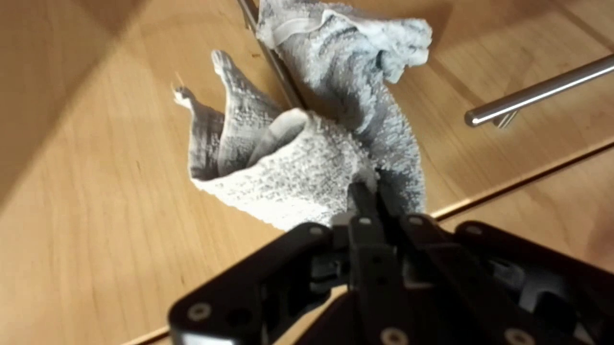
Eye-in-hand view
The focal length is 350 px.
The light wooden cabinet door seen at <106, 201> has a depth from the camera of 9.5 inches.
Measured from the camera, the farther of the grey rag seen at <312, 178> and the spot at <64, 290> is the spot at <64, 290>.
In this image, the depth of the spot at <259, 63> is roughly 11.5 inches.
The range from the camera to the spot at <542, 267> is 4.0 inches.
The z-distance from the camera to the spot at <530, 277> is 4.1 inches.
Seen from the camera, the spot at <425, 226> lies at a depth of 4.9 inches.
